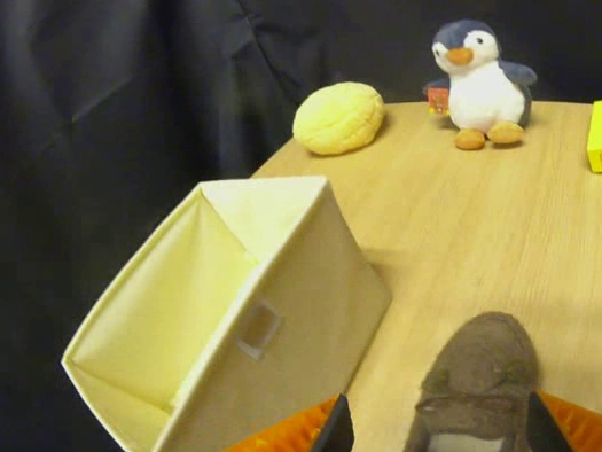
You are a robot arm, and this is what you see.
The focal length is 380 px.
Camera-to-surface at 389,390 range? Round it. Tell me briefly.
Answer:
Estimated at 30 cm.
Estimate the camera's range to the surface at 170,387. Round it. Tell me briefly.
Answer:
Roughly 37 cm.
Between the surface at 200,166 and the surface at 321,343, which is at greater depth? Answer in a sentence.
Answer:
The surface at 200,166 is the more distant one.
Ranking the surface at 571,83 and the surface at 572,256 by distance from the camera, which comes out farther? Answer in a sentence.
Answer:
The surface at 571,83 is the more distant one.
Are the camera and the surface at 344,257 separated by more than 10 cm? (yes/no)
Answer:
yes
Next, the distance between the surface at 571,83 and the surface at 344,257. Round it. Tell me briefly.
Answer:
Approximately 62 cm.
Report the point-to-point distance between the surface at 572,256 and the surface at 200,166. Round it. Answer in a sentence.
Answer:
It comes to 101 cm.
